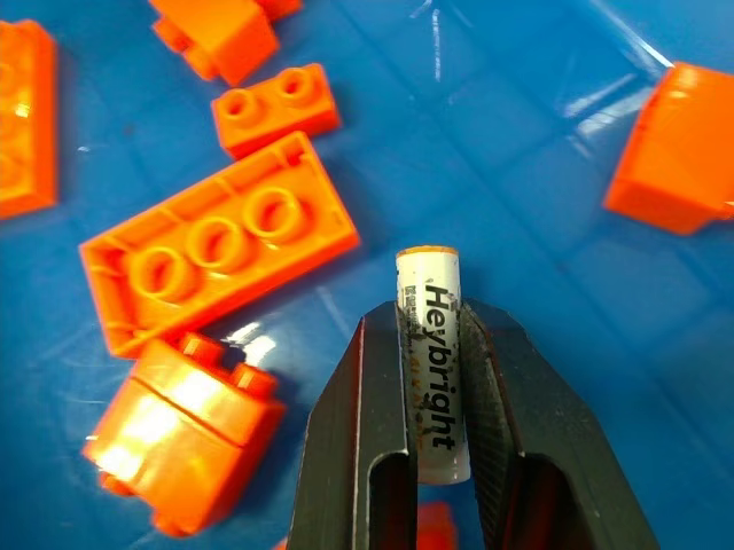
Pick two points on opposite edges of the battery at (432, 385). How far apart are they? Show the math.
Actual size ≈ 4.9 cm
Endpoints: (425, 246), (438, 483)
Size in the image = √((438 − 425)² + (483 − 246)²) = 237 px
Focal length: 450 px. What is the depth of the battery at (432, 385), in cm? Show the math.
Distance = focal length × actual size ÷ size in the image = 450 × 4.9 ÷ 237 = 9.3 cm
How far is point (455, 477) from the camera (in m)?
0.090
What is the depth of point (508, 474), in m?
0.061
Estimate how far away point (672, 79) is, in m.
0.106
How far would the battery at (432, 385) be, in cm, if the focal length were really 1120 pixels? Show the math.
Distance = focal length × actual size ÷ size in the image = 1120 × 4.9 ÷ 237 = 23.2 cm
